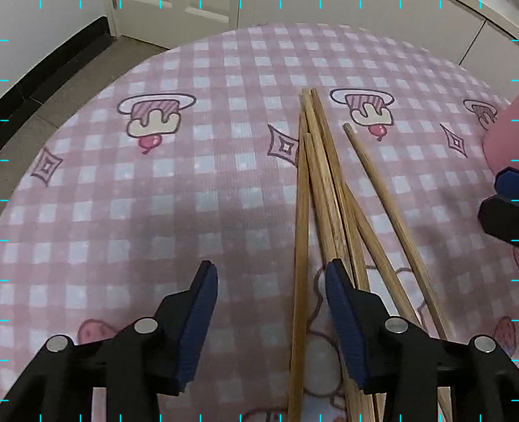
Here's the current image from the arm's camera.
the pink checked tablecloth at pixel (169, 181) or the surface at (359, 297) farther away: The pink checked tablecloth at pixel (169, 181).
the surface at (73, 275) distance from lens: 14 cm.
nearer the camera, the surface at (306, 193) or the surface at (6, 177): The surface at (306, 193).
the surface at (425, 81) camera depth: 24 cm.
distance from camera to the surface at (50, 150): 17 cm.
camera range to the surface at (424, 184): 18 cm.
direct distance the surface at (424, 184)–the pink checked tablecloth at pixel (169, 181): 16 cm.
